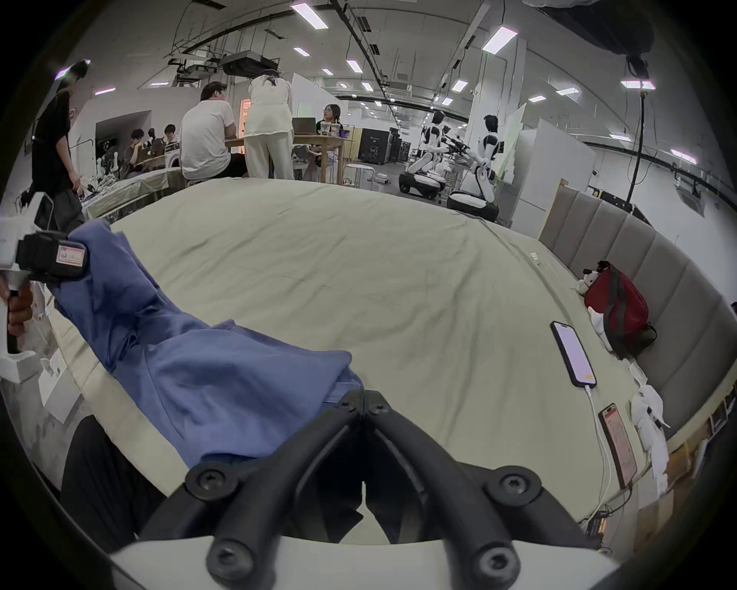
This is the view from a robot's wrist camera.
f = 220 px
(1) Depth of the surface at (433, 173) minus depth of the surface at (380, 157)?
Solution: -2.62 m
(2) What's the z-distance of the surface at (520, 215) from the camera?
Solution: 2.41 m
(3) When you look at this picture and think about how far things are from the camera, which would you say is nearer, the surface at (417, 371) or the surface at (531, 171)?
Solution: the surface at (417, 371)
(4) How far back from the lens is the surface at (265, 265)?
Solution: 0.36 m
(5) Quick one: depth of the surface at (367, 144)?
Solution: 6.01 m
